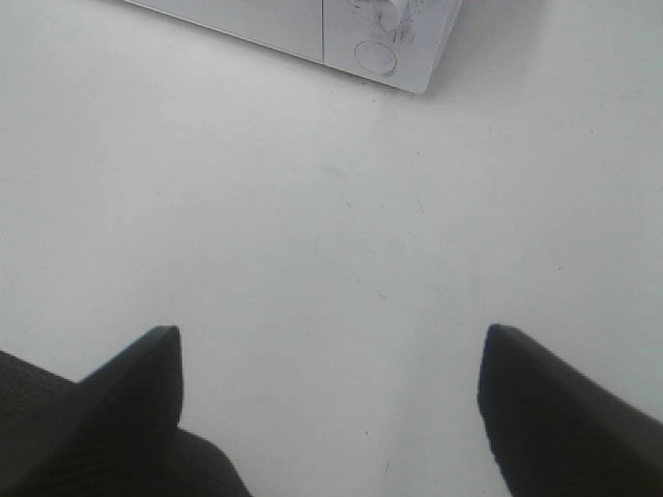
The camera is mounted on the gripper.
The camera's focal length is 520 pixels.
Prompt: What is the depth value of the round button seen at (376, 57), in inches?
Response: 16.8 in

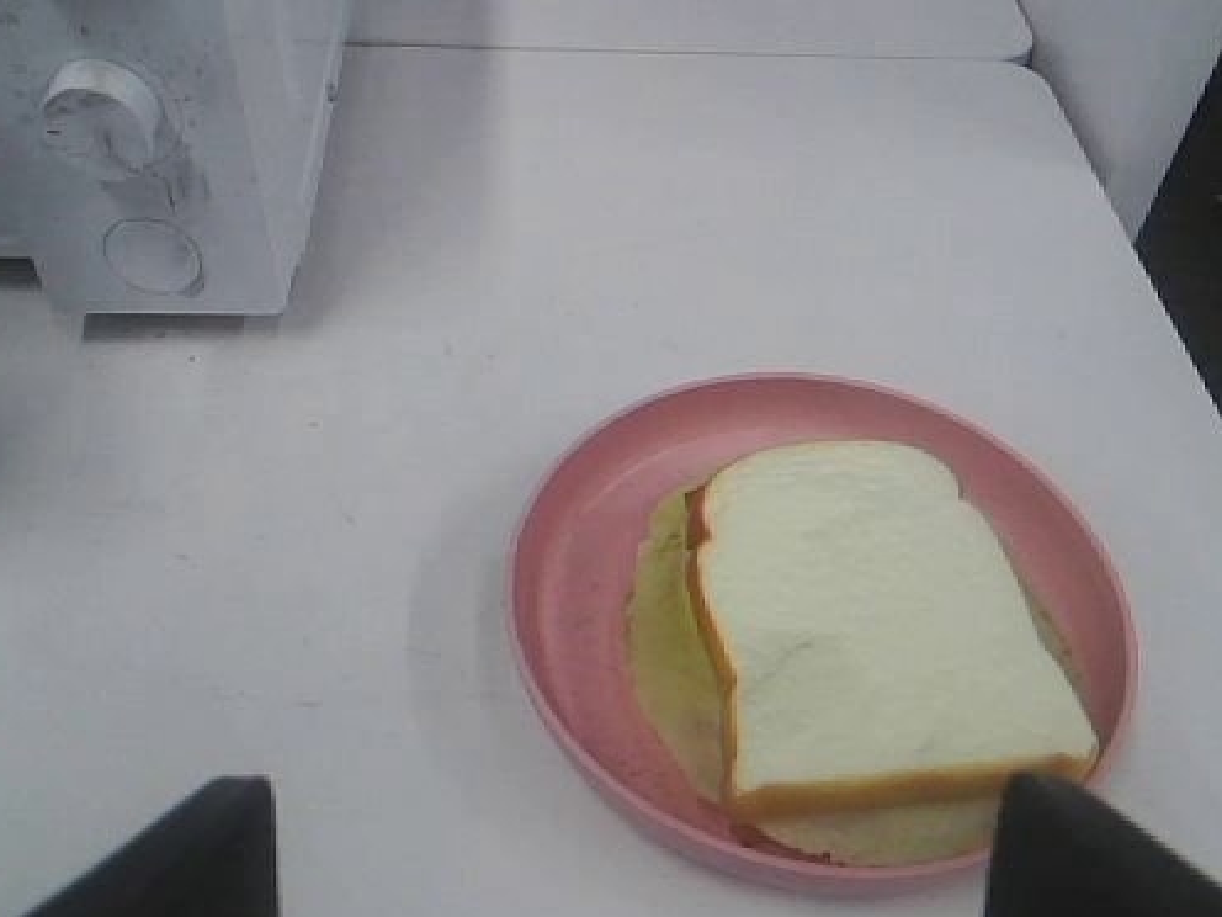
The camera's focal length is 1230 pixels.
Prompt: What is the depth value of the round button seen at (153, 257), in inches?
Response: 18.9 in

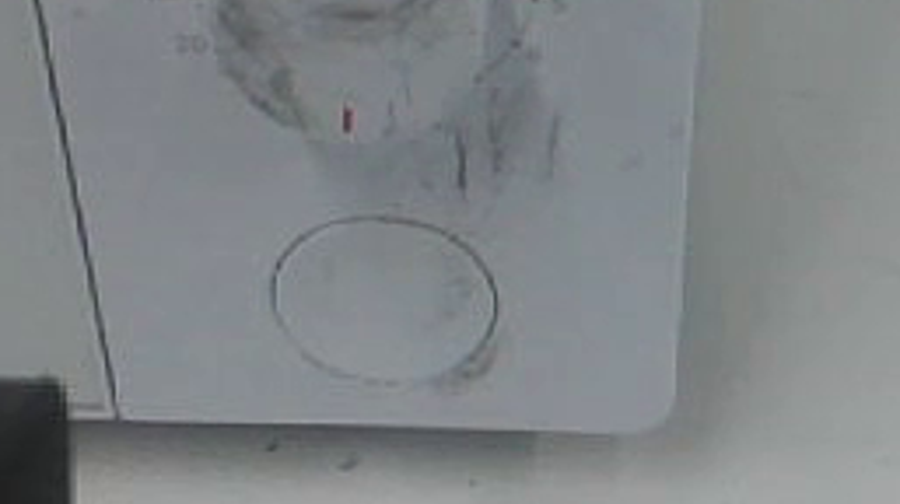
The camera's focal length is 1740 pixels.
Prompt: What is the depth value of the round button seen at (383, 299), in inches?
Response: 10.9 in

